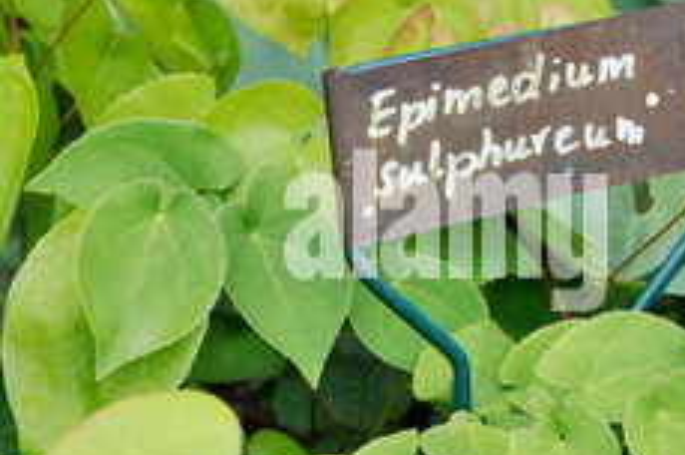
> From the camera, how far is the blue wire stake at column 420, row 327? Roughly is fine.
~46 cm
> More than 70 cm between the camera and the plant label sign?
no
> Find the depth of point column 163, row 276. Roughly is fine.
~46 cm
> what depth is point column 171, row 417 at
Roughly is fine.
~42 cm
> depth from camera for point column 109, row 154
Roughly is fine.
~47 cm
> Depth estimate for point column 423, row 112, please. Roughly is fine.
~44 cm
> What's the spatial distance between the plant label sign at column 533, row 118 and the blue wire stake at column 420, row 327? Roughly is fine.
~5 cm
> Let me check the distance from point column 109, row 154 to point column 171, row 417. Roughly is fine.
~7 cm
